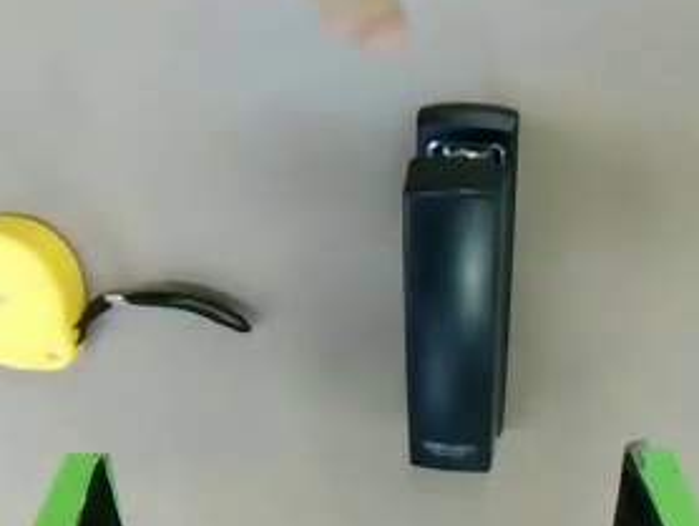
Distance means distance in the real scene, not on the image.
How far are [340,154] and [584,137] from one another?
0.080 m

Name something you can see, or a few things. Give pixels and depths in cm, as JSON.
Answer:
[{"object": "stapler", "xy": [458, 285], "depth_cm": 25.5}]

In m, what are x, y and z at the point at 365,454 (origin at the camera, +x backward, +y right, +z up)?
(-0.346, 0.006, -0.073)

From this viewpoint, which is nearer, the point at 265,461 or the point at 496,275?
the point at 496,275

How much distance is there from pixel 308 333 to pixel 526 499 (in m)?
0.105

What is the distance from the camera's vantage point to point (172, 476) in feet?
1.220

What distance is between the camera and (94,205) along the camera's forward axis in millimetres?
330

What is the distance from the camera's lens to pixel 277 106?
30.0 centimetres

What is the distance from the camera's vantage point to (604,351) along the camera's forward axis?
30.9cm

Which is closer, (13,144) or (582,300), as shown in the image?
(582,300)

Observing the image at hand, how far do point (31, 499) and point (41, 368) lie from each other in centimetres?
9.3

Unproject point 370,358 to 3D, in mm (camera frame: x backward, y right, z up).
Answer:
(-329, 8, -35)

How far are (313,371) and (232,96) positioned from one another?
10.5 cm

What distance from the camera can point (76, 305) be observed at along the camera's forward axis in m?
0.338

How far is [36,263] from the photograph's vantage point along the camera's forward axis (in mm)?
321

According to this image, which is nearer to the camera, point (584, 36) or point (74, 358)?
point (584, 36)

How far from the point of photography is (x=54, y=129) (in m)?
0.321

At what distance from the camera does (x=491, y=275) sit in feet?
0.837
